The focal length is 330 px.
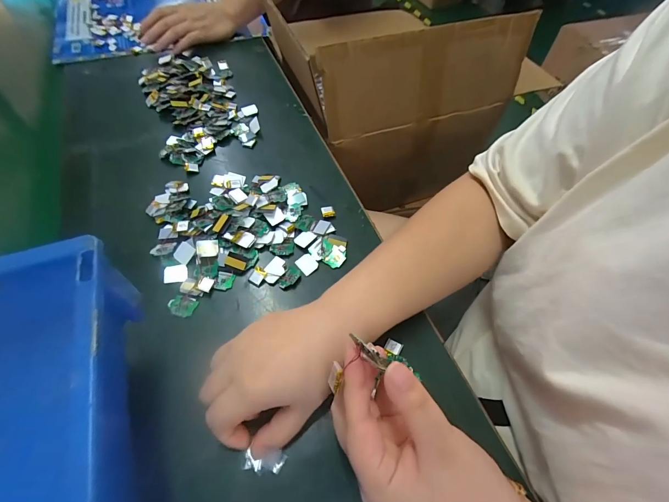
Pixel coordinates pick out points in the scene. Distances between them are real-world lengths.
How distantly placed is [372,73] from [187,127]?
27.3 centimetres

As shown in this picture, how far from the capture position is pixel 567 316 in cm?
21.0

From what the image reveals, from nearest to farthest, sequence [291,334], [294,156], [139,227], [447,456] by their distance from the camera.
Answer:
[447,456], [291,334], [139,227], [294,156]

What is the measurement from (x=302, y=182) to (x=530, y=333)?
29.2 centimetres

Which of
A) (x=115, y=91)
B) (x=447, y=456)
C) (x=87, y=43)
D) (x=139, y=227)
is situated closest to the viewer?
(x=447, y=456)

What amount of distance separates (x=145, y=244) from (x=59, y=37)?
52.6 cm

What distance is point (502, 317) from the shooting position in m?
0.29

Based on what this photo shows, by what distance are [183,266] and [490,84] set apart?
56.2cm

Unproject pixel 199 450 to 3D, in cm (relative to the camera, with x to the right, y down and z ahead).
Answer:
(-10.8, 16.0, 26.8)

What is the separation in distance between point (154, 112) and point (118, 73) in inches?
5.46

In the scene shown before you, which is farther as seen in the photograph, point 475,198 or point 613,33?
point 613,33

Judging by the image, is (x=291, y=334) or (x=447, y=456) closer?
(x=447, y=456)

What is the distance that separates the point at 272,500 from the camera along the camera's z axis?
0.25 meters

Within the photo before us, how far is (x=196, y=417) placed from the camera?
0.28 m

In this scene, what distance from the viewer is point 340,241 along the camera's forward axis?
0.37 m

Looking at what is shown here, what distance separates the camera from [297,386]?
0.23 meters

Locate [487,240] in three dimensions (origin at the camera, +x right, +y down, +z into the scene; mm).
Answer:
(143, -10, 312)

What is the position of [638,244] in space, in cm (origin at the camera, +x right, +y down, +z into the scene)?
(16.8, -0.4, 18.4)

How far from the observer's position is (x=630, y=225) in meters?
0.19

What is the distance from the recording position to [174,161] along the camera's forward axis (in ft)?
1.41

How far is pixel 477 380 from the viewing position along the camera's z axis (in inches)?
13.66

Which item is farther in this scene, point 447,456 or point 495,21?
point 495,21

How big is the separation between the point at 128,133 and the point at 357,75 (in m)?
0.33
